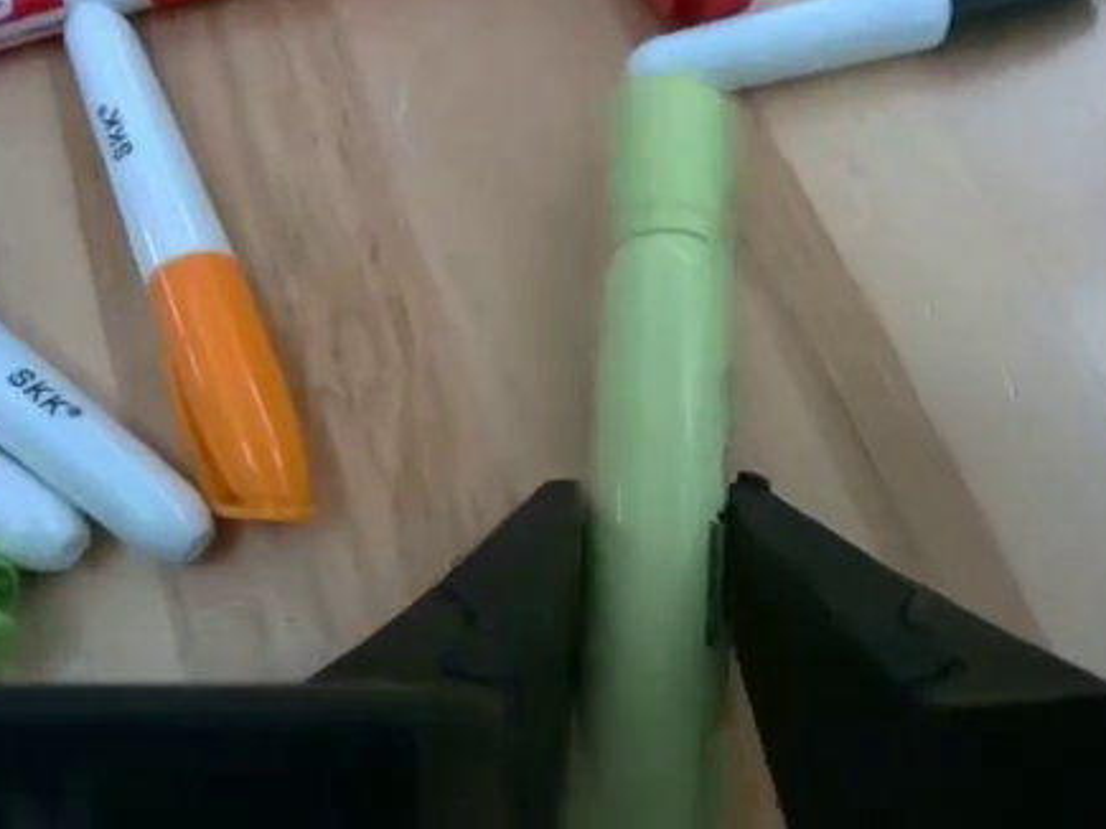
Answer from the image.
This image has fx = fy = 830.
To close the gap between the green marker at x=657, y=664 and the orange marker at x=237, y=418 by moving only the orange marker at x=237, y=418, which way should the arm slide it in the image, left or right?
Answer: right
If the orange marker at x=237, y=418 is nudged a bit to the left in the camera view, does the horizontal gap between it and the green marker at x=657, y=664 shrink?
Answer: no
